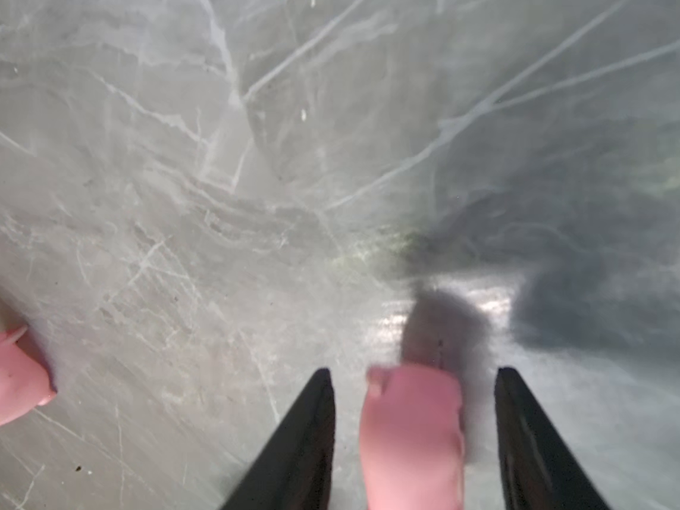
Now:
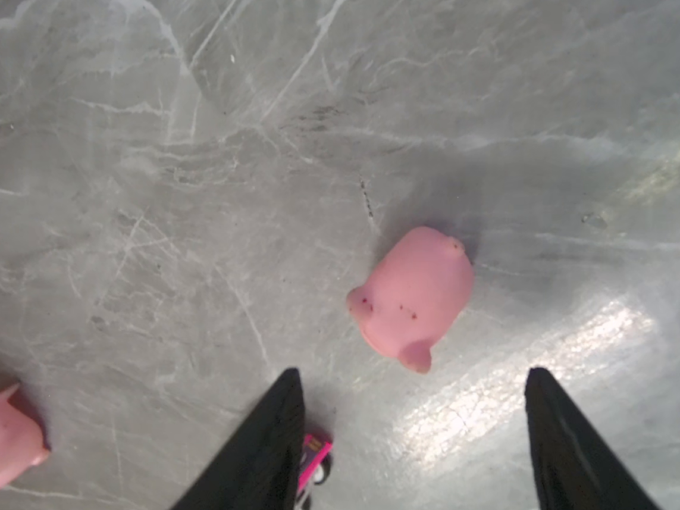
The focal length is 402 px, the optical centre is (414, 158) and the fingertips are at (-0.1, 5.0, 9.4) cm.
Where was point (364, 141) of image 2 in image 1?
[459, 299]
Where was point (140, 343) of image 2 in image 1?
[149, 356]
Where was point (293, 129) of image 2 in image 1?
[366, 239]
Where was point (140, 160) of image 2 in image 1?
[166, 182]
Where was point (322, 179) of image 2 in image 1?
[390, 311]
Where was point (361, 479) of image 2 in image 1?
out of view
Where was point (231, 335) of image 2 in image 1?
[246, 399]
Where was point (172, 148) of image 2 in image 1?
[207, 187]
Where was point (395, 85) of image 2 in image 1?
[528, 256]
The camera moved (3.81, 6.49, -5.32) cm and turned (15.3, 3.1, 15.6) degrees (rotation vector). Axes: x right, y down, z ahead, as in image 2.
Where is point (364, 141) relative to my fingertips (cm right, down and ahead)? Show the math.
Match in image 1: (459, 299)
Lens distortion: small
With the camera's turn undone = (459, 299) rotated by (-15.3, -3.1, -15.6) degrees = (499, 415)
Shift in y = 415 - 141 = 274 px
Pixels from centre = 415 - 158 = 257 px
Depth = (focal length * move down - pixels from centre * move ahead) / shift = (402 * 6.49 - 257 * (-5.32)) / 274 = (2608.98 - (-1367.24)) / 274 = 3976.22 / 274 = 14.5 cm
Right of the camera = (x - centre x) * depth / focal length = (364 - 414) * 14.5 / 402 = -1.8 cm
Down from the camera = (y - centre y) * depth / focal length = (141 - 158) * 14.5 / 402 = -0.6 cm
Offset = (right, down, depth) - fingertips = (-1.8, -0.6, 14.5) - (-0.1, 5.0, 9.4) = (-1.7, -5.6, 5.1) cm
Would closing now pinch that exact spot? no
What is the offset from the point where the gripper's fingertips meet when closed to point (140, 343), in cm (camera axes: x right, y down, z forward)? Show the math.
Match in image 1: (149, 356)
Lens distortion: small
With the camera's turn undone = (149, 356) rotated by (-15.3, -3.1, -15.6) degrees = (148, 619)
Shift in y = 619 - 343 = 276 px
Pixels from centre = 619 - 158 = 461 px
Depth = (focal length * move down - pixels from centre * move ahead) / shift = (402 * 6.49 - 461 * (-5.32)) / 276 = (2608.98 - (-2452.52)) / 276 = 5061.5 / 276 = 18.3 cm
Right of the camera: about -12.4 cm
Down from the camera: about 7.9 cm
Offset = (right, down, depth) - fingertips = (-12.4, 7.9, 18.3) - (-0.1, 5.0, 9.4) = (-12.3, 2.9, 8.9) cm
Would closing now pinch that exact spot? no
